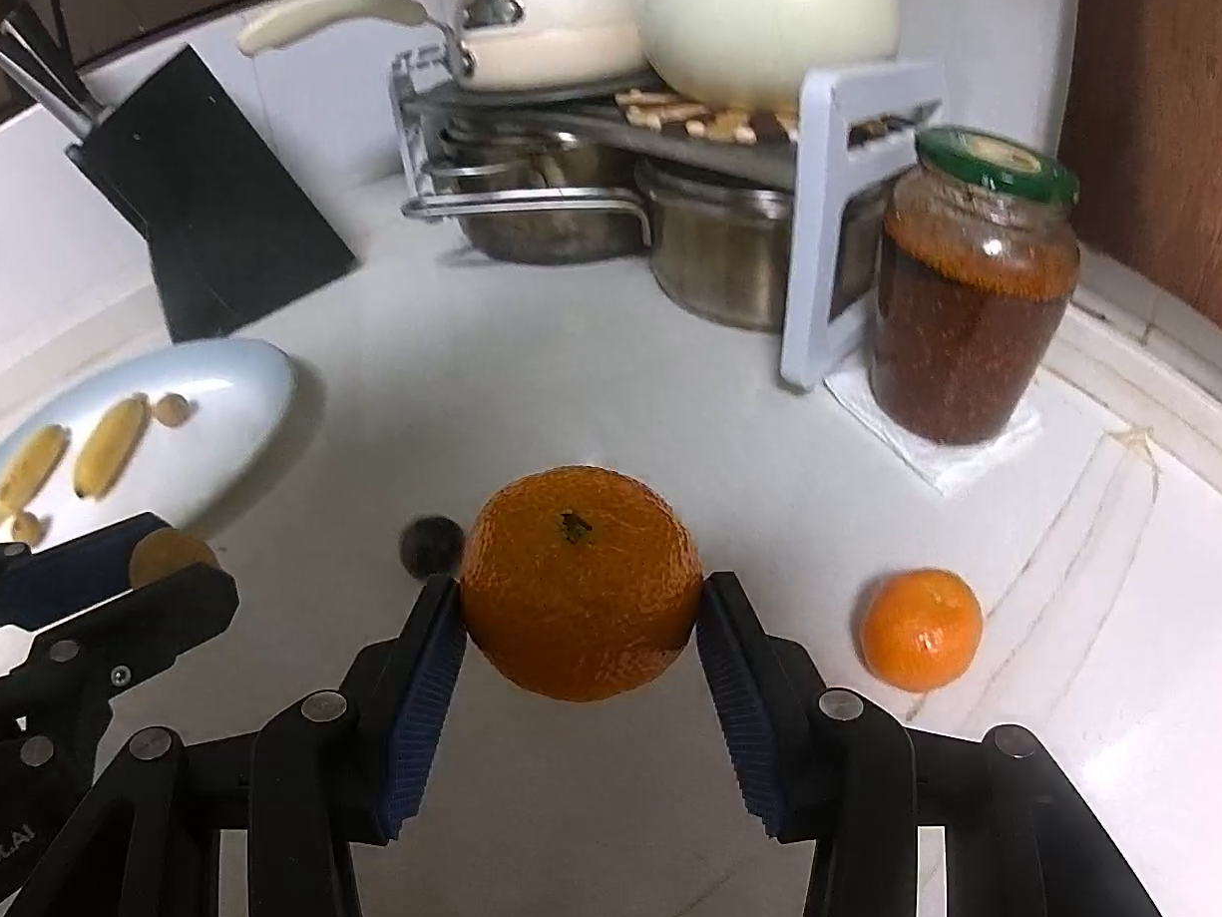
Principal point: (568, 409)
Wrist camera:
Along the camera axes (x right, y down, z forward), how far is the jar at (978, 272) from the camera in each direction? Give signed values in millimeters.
167, -64, 214
